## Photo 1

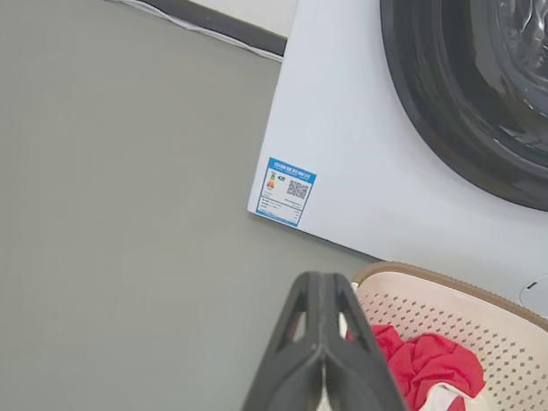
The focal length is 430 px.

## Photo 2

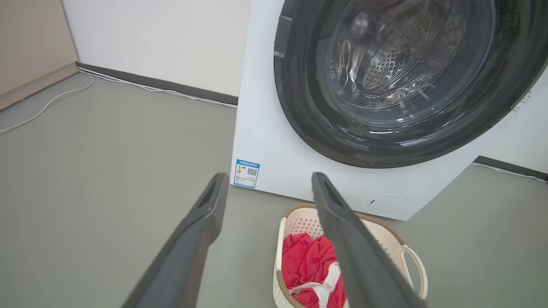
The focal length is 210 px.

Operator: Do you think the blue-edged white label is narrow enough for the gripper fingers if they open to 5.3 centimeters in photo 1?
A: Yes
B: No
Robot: B
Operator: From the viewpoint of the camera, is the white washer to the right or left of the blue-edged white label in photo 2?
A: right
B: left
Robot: A
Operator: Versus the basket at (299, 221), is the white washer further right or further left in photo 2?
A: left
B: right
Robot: B
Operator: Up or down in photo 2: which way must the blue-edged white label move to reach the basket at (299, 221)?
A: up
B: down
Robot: B
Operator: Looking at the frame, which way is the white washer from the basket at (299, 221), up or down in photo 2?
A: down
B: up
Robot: B
